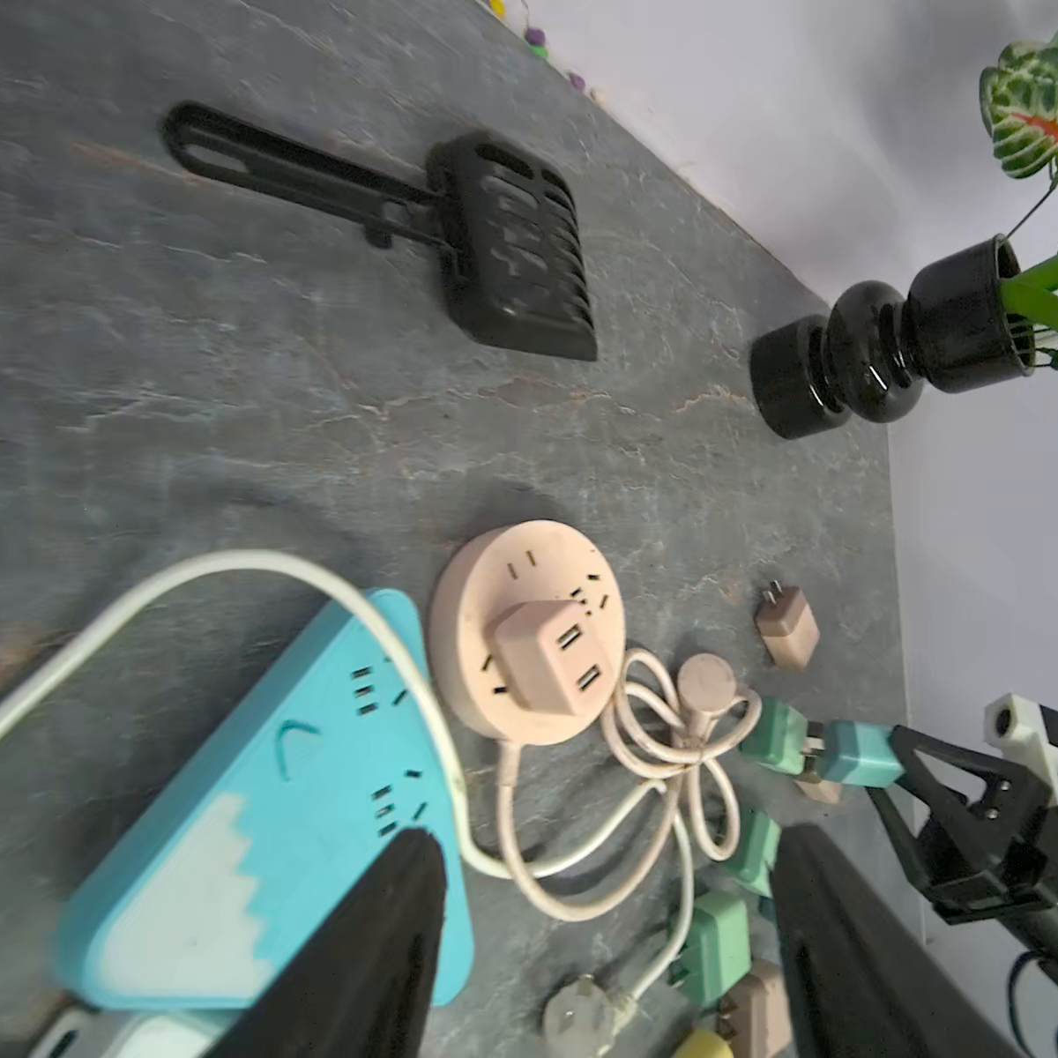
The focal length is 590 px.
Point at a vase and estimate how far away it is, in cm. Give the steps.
Pixel: (847, 361)
Opposite edges: (869, 281), (912, 408)
Apparent span = sqrt((912 - 869)^2 + (408 - 281)^2) = 134 px
Real span ≈ 9.4 cm
Depth = focal length * real span / apparent span = 590 * 9.4 / 134 = 41.4 cm
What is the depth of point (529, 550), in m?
0.283
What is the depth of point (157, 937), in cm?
16.2
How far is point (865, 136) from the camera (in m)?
0.463
